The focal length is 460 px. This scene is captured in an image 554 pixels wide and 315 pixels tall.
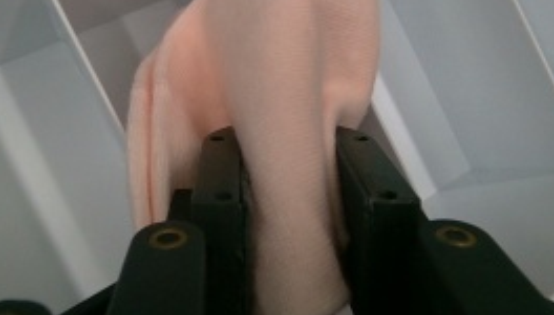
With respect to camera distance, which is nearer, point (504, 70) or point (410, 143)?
point (504, 70)

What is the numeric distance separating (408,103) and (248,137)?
113 millimetres

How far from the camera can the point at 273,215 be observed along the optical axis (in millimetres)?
82

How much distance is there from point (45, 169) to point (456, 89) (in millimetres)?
148

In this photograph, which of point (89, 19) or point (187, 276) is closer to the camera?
point (187, 276)

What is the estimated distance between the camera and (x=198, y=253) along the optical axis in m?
0.06

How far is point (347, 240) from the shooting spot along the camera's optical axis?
83mm

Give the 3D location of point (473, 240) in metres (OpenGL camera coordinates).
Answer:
(0.028, -0.012, -0.068)

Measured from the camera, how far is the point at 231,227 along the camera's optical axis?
0.07m

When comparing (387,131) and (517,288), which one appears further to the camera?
(387,131)

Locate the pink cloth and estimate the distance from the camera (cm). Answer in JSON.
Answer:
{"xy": [278, 80], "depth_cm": 8.2}

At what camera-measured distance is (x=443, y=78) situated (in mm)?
177

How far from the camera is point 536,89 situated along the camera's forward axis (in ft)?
0.48

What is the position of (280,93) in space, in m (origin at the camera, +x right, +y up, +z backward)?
(0.000, 0.012, -0.082)

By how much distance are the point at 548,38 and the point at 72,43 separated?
7.39 inches

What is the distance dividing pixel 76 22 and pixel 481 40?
5.15 inches

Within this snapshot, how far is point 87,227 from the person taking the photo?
14.3cm

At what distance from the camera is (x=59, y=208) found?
140mm
